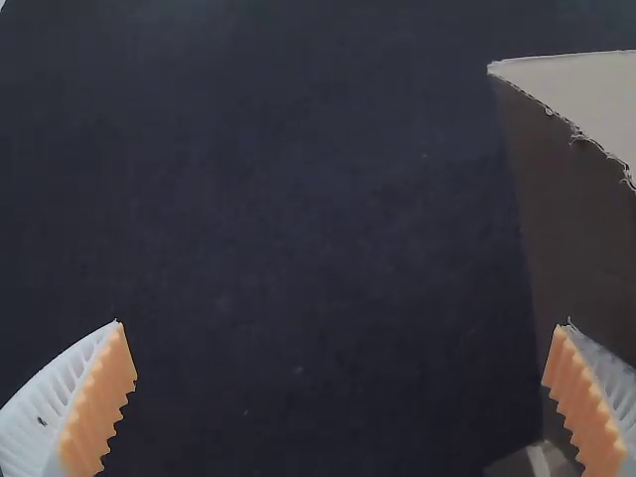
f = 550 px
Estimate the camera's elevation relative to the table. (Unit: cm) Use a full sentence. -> The camera is 27.4 cm above the table.
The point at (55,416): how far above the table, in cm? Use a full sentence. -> The point at (55,416) is 17.9 cm above the table.
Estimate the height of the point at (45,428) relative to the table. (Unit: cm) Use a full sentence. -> Relative to the table, the height of the point at (45,428) is 18.1 cm.
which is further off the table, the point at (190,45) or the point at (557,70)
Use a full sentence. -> Of the point at (190,45) and the point at (557,70), the point at (557,70) is higher.
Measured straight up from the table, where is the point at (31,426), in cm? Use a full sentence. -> The point at (31,426) is 18.2 cm above the table.
